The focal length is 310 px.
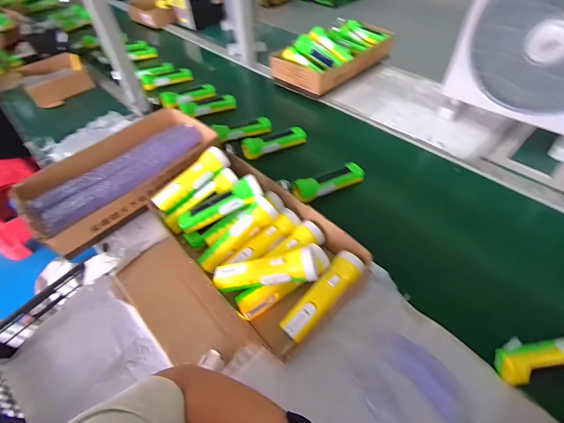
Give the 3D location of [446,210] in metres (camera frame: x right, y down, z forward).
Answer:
(0.552, -0.003, 1.042)

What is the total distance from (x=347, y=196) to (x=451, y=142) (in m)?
0.434

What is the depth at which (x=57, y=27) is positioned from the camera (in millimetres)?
1224

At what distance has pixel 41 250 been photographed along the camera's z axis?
153.4 centimetres

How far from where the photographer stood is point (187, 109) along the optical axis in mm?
915

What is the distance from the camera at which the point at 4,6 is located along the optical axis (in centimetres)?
146.3

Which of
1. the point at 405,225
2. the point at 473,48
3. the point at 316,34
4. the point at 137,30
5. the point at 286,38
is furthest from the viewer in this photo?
the point at 137,30

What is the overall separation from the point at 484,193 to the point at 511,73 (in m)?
0.357

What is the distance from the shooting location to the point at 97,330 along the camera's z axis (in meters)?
1.018

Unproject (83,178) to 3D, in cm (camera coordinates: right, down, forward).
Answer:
(-45.4, -7.6, 71.0)

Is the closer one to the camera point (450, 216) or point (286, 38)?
point (450, 216)

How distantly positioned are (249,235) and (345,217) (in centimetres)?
68.5

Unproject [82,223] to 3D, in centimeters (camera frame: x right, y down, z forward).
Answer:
(-38.2, 2.3, 59.7)

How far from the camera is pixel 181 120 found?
0.826 metres

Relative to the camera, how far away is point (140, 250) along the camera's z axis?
2.033 ft

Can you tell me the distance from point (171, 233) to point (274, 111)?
0.753 metres

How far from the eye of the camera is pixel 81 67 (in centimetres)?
109.6

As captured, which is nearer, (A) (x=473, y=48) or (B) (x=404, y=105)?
(A) (x=473, y=48)

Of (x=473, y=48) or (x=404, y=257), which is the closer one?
(x=473, y=48)

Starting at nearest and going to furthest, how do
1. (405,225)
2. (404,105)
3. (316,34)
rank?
1. (404,105)
2. (316,34)
3. (405,225)

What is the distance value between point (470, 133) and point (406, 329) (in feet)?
1.916

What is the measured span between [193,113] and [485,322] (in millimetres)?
1104

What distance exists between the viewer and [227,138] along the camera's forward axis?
0.814 meters
